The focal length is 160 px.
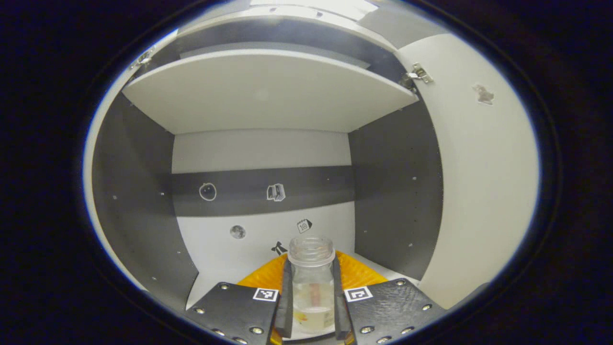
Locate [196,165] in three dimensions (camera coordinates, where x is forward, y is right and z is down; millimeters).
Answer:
(297, -265, -26)

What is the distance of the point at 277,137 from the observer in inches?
14.95

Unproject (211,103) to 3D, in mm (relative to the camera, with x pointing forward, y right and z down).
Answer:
(214, -176, -149)

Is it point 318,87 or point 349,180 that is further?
point 349,180

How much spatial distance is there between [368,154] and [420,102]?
21.1 cm

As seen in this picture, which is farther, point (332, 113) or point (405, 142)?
point (332, 113)

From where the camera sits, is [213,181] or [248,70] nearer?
[248,70]

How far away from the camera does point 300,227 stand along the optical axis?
0.371 m

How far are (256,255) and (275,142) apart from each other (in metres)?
0.330

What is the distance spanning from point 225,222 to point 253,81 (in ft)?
1.092

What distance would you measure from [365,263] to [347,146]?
1.341ft

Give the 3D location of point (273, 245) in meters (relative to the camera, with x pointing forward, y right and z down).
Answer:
(0.340, -0.084, 0.200)

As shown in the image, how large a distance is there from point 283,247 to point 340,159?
31.8cm

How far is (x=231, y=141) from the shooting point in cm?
33.6

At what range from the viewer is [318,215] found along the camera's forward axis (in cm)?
39.2

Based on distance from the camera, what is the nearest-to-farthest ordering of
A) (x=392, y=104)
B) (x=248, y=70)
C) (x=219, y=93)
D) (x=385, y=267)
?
(x=248, y=70), (x=219, y=93), (x=392, y=104), (x=385, y=267)

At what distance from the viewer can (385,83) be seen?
0.190 metres

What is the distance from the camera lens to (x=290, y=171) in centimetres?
37.9

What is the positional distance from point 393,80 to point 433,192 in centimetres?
28.9

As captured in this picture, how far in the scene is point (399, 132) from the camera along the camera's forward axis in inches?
11.02

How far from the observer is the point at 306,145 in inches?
15.96

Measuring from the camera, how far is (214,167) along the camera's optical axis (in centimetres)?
31.4

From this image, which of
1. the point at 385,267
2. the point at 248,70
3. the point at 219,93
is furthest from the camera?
the point at 385,267
